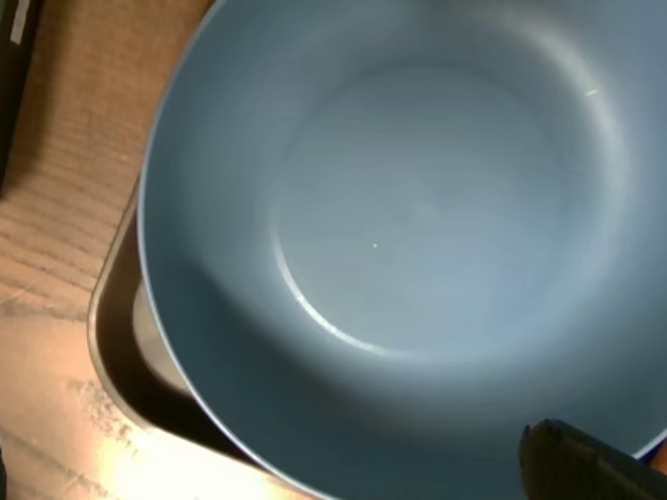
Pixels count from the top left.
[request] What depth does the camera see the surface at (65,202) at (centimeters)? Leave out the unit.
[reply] 20.5
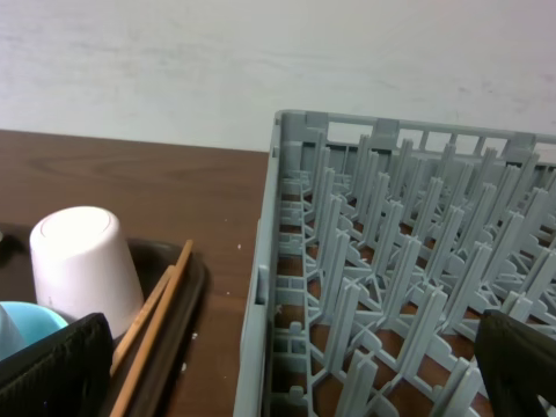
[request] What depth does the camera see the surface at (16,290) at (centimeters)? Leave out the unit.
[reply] 31.4
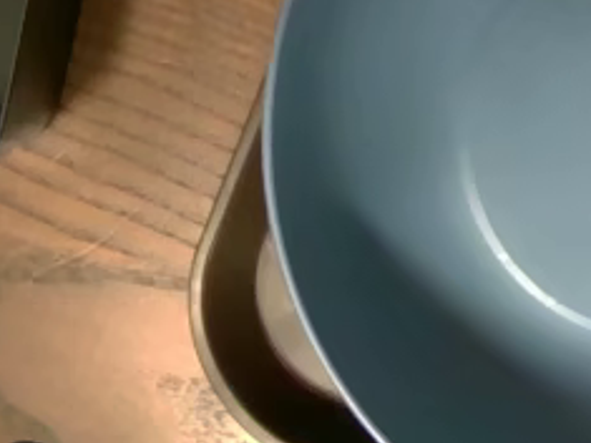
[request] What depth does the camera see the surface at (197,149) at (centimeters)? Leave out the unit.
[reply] 22.9
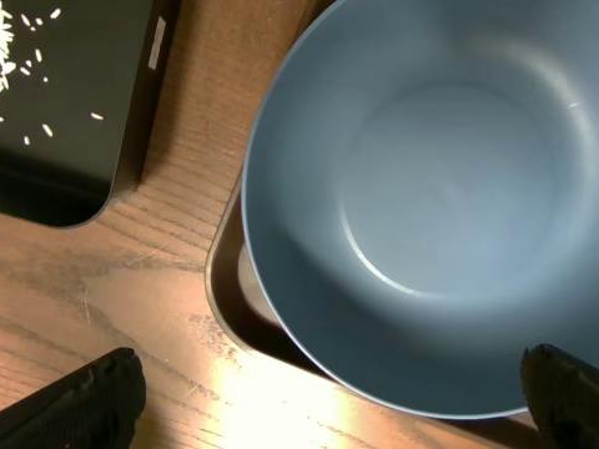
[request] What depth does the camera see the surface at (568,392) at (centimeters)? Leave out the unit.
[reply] 7.1
